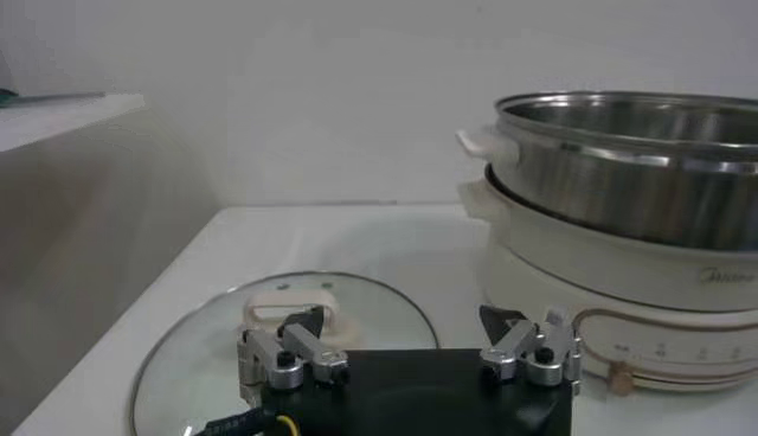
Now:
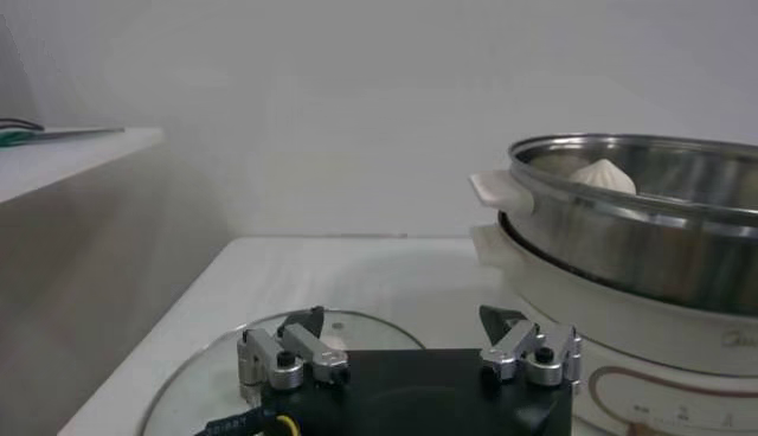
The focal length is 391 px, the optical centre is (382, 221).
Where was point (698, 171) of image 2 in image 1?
[681, 125]
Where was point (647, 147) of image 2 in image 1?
[631, 103]
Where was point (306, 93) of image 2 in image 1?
[290, 56]
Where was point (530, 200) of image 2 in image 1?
[515, 149]
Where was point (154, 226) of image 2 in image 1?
[140, 198]
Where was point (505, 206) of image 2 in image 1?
[490, 156]
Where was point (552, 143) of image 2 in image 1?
[537, 101]
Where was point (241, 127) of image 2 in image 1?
[225, 93]
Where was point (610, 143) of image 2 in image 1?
[595, 101]
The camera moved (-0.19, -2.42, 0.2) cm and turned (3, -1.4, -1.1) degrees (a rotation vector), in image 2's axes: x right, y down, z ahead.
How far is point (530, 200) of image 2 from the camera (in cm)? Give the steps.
In image 1: (515, 149)
Lens distortion: small
Without the rotation = (515, 149) rotated by (-3, 1.4, 1.1) degrees = (526, 172)
Parallax in y = 172 - 200 = -28 px
Pixels from centre = 172 - 221 = -49 px
Depth = (focal length * move down - pixels from centre * move ahead) / parallax = (391 * (-2.42) - (-49) * 0.2) / (-28) = (-946.22 - (-9.8)) / (-28) = -936.42 / (-28) = 33.4 cm
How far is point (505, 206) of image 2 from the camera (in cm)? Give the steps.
In image 1: (490, 156)
Lens distortion: small
Without the rotation = (490, 156) rotated by (-3, 1.4, 1.1) degrees = (501, 179)
Parallax in y = 179 - 206 = -27 px
Pixels from centre = 179 - 221 = -42 px
Depth = (focal length * move down - pixels from centre * move ahead) / parallax = (391 * (-2.42) - (-42) * 0.2) / (-27) = (-946.22 - (-8.4)) / (-27) = -937.82 / (-27) = 34.7 cm
